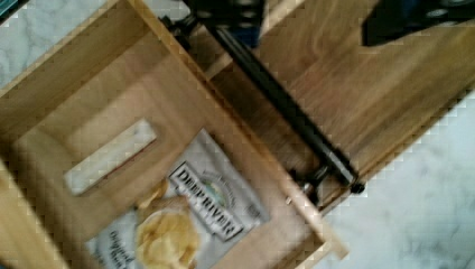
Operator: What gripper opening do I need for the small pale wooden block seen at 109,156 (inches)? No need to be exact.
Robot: 1 in
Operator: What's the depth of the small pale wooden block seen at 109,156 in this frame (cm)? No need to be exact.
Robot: 40 cm
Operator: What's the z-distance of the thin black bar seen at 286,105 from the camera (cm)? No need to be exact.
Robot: 37 cm
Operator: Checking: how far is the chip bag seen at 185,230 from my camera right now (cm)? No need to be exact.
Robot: 38 cm
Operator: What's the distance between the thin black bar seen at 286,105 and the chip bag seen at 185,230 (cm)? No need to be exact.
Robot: 17 cm
